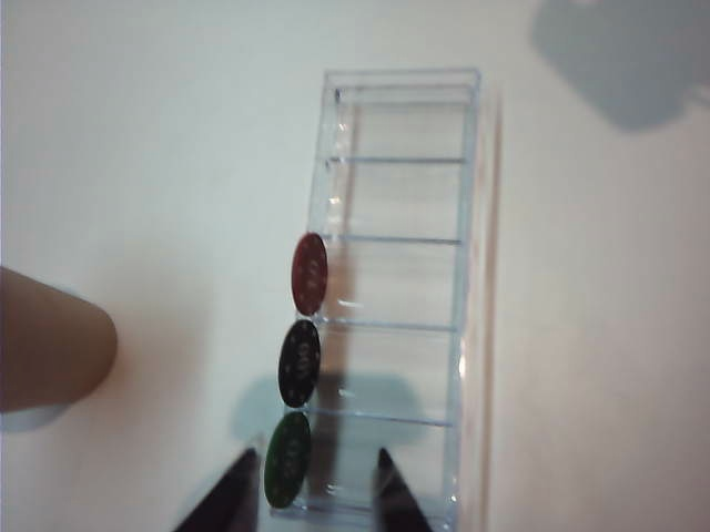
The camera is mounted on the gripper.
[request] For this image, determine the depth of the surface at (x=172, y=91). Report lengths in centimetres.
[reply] 29.0
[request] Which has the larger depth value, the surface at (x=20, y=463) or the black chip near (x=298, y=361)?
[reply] surface at (x=20, y=463)
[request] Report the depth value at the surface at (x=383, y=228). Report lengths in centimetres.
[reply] 25.1
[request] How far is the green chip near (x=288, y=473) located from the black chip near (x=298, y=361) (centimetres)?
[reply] 4.6
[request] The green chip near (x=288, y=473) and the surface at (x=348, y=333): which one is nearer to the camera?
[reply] green chip near (x=288, y=473)
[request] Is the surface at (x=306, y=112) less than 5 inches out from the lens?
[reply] No
